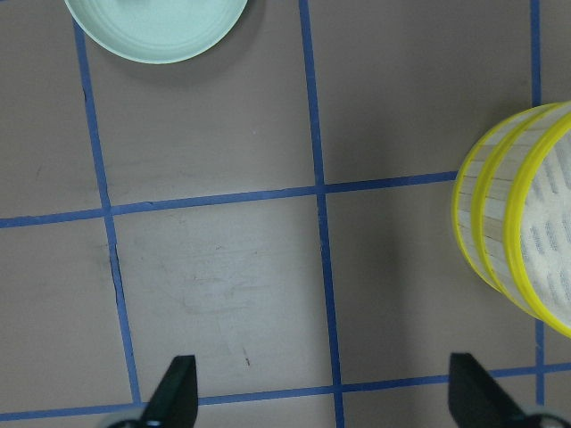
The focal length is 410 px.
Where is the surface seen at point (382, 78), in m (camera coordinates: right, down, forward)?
(0.100, -0.146, 0.445)

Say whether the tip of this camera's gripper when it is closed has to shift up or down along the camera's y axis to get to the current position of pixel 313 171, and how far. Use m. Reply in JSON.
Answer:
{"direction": "up", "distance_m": 0.105}

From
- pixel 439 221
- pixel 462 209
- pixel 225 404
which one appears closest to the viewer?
pixel 462 209

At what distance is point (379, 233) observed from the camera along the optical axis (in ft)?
1.534

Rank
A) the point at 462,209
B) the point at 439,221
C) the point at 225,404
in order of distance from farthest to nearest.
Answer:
the point at 225,404
the point at 439,221
the point at 462,209

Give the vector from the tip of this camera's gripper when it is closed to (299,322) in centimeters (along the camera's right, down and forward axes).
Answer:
(0.0, 6.9, 32.1)

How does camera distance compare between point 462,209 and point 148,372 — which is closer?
point 462,209

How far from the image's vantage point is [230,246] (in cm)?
47.0

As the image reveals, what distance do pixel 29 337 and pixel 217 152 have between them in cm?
31.4

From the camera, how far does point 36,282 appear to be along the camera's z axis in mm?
477

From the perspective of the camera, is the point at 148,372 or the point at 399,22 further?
the point at 148,372

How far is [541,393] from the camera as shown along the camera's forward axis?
1.613ft

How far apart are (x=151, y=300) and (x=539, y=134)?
17.03 inches

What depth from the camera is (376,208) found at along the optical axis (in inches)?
18.27

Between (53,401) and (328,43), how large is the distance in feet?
1.732

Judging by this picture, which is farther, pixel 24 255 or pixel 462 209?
pixel 24 255

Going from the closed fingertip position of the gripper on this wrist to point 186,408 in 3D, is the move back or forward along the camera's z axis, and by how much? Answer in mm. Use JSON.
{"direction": "back", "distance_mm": 28}

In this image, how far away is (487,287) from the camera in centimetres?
47.5

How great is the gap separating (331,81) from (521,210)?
8.97 inches

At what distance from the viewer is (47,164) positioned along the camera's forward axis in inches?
18.09

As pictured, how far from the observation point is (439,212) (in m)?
0.464

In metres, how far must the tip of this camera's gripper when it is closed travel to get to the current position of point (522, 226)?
0.299

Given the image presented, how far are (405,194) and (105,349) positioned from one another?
1.290 feet

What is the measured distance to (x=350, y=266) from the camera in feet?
1.551

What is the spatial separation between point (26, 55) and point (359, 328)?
1.574 ft

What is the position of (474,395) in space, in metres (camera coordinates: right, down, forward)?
(0.056, 0.056, 0.126)

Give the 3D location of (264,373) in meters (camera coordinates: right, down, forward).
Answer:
(-0.030, 0.190, 0.490)
